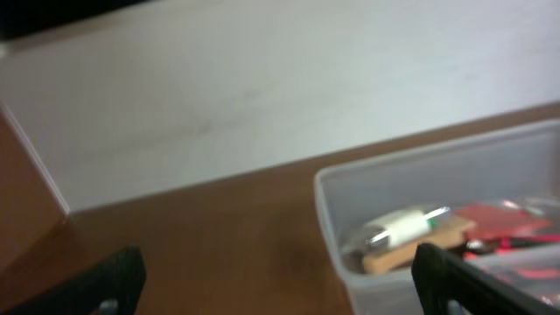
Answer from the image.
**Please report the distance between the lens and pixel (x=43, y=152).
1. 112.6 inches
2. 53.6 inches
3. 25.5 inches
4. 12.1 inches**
3

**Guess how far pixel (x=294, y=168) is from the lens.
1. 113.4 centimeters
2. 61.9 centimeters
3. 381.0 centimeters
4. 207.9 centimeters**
2

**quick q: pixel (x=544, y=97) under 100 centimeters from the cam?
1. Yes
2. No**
1

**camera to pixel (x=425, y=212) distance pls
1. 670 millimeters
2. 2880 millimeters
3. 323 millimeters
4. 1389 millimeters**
3

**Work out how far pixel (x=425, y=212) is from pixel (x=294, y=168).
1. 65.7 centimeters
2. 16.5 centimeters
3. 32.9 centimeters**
3

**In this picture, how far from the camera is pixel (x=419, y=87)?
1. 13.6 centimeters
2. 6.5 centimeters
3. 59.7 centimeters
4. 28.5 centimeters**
3

